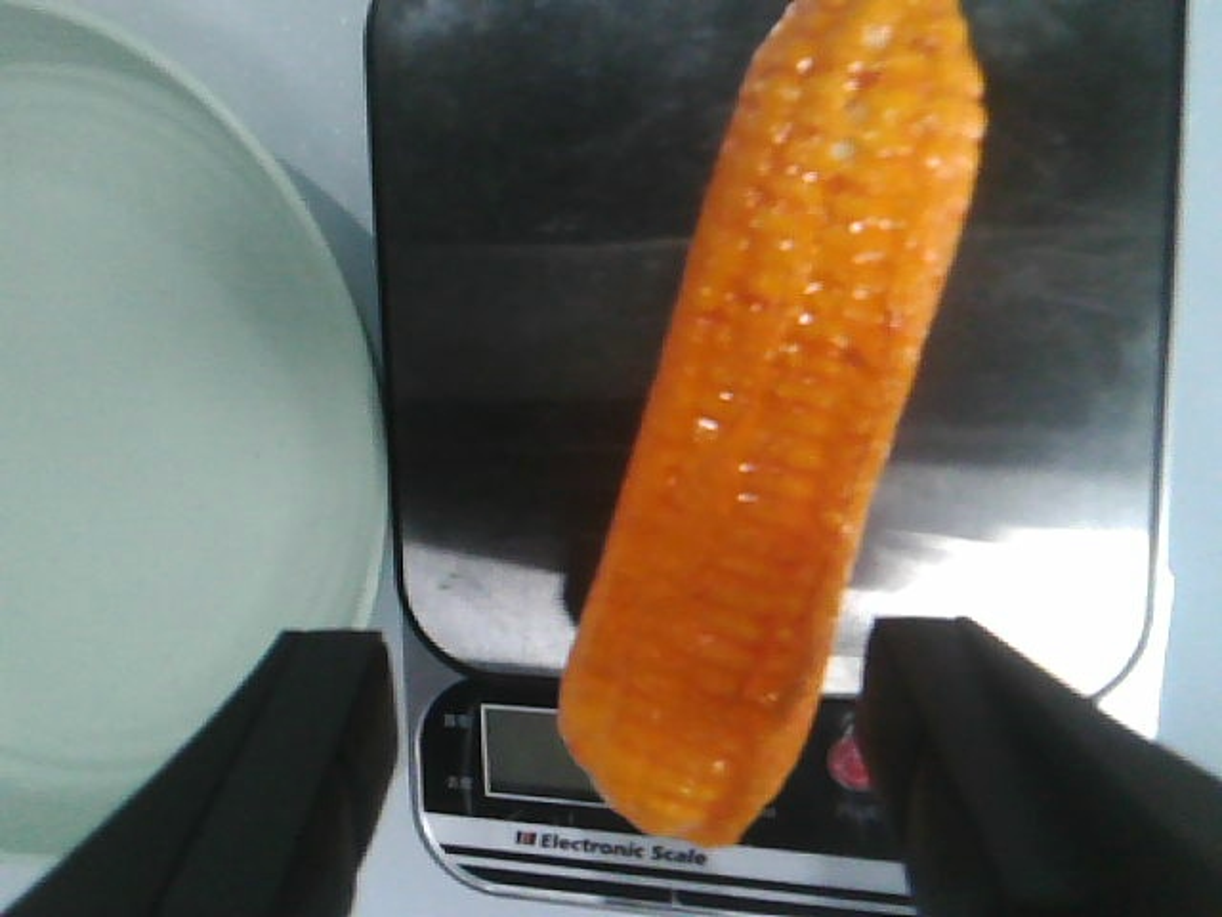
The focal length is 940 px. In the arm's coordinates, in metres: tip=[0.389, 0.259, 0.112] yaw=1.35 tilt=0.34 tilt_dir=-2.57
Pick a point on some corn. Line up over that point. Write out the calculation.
Corn: at (837, 199)
Spot straight below the gripper: (659, 642)
Error right in the picture ≈ 0.024 m
Error up in the picture ≈ 0.061 m
Picture right, in the arm's axes = (cos(yaw), sin(yaw)) = (cos(1.35), sin(1.35)) = (0.219, 0.976)
Picture up, in the arm's axes = (-sin(yaw), cos(yaw)) = (-0.976, 0.219)
Move = error right × picture right + error up × picture up = 0.024 × (0.219, 0.976) + 0.061 × (-0.976, 0.219) = (-0.054, 0.037) m
Goal = tip + move = (0.389, 0.259) + (-0.054, 0.037) = (0.335, 0.296) m
Length of the move = √((-0.054)² + 0.037²) = 0.065 m
Already lined up (within 0.02 m)? 0.065 ≥ 0.02, so no
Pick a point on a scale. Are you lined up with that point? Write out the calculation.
Scale: at (545, 132)
Spot straight below the gripper: (659, 642)
Error right in the picture ≈ -0.027 m
Error up in the picture ≈ 0.078 m
Picture right, in the arm's axes = (cos(yaw), sin(yaw)) = (cos(1.35), sin(1.35)) = (0.219, 0.976)
Picture up, in the arm's axes = (-sin(yaw), cos(yaw)) = (-0.976, 0.219)
Move = error right × picture right + error up × picture up = -0.027 × (0.219, 0.976) + 0.078 × (-0.976, 0.219) = (-0.082, -0.009) m
Goal = tip + move = (0.389, 0.259) + (-0.082, -0.009) = (0.307, 0.250) m
Length of the move = √((-0.082)² + (-0.009)²) = 0.082 m
Lined up (within 0.02 m)? 0.082 ≥ 0.02, so no
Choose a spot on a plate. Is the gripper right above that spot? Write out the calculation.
Plate: at (193, 457)
Spot straight below the gripper: (659, 642)
Error right in the picture ≈ -0.125 m
Error up in the picture ≈ 0.015 m
Picture right, in the arm's axes = (cos(yaw), sin(yaw)) = (cos(1.35), sin(1.35)) = (0.219, 0.976)
Picture up, in the arm's axes = (-sin(yaw), cos(yaw)) = (-0.976, 0.219)
Move = error right × picture right + error up × picture up = -0.125 × (0.219, 0.976) + 0.015 × (-0.976, 0.219) = (-0.042, -0.119) m
Goal = tip + move = (0.389, 0.259) + (-0.042, -0.119) = (0.347, 0.140) m
Length of the move = √((-0.042)² + (-0.119)²) = 0.126 m
Lined up (within 0.02 m)? 0.126 ≥ 0.02, so no
